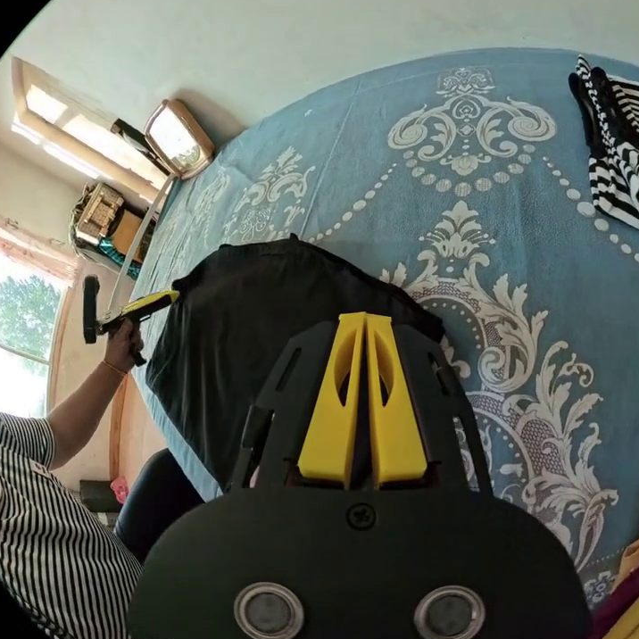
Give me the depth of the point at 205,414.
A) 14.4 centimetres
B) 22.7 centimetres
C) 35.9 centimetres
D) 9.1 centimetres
C
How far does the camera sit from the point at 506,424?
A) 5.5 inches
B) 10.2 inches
A
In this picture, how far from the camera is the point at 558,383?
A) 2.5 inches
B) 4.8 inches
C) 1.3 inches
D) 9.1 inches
B
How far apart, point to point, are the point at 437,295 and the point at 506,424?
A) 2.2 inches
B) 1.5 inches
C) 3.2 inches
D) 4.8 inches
D
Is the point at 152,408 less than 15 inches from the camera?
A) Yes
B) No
B
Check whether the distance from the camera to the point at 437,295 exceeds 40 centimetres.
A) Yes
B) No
B
